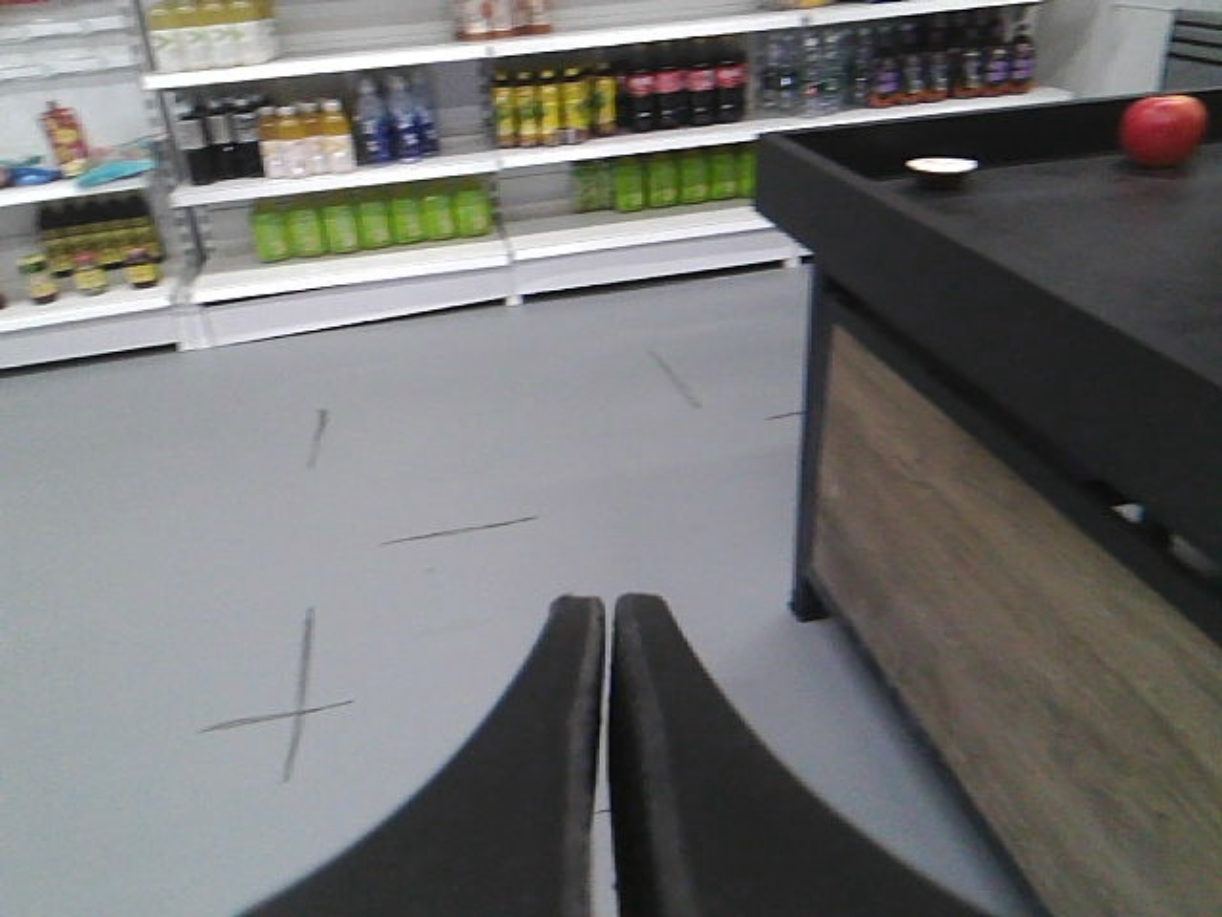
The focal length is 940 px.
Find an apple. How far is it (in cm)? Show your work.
Pixel: (1159, 125)
Edge pixels: (1163, 96), (1163, 167)
Size in the image = 167 - 96 = 71 px
Actual size: about 8.8 cm
Distance = focal length * actual size / size in the image = 940 * 8.8 / 71 = 116.5 cm
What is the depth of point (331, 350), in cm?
267.8
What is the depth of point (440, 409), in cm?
230.9
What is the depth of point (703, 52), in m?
3.00
